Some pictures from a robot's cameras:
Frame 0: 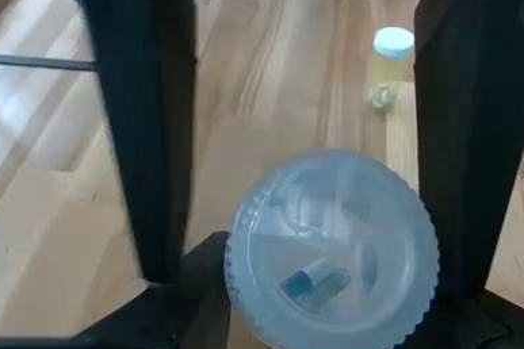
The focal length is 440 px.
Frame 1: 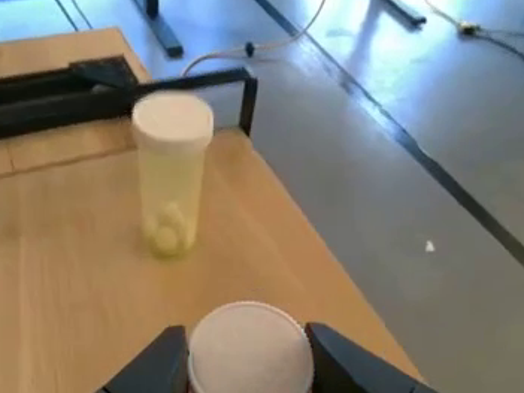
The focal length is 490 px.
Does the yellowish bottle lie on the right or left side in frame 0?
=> right
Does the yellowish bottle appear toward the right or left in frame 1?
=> left
